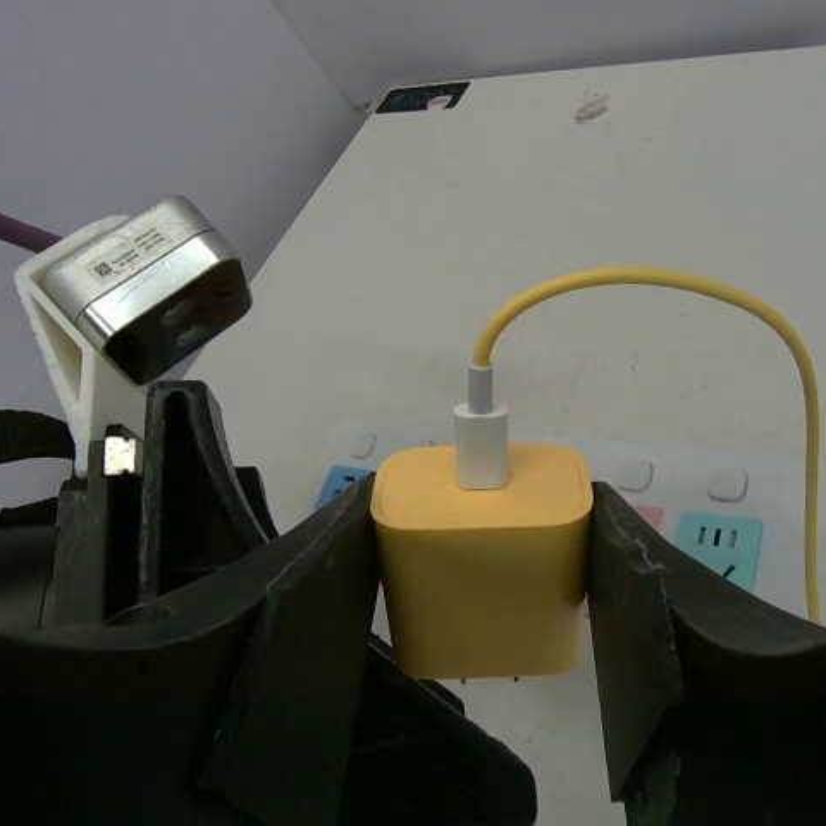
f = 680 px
To pick up the square yellow plastic plug, how wide is it across in m? Digits only. 0.039
What's the camera depth reading for the square yellow plastic plug in m? Digits only. 0.127
The white power strip — depth in m? Digits only. 0.280
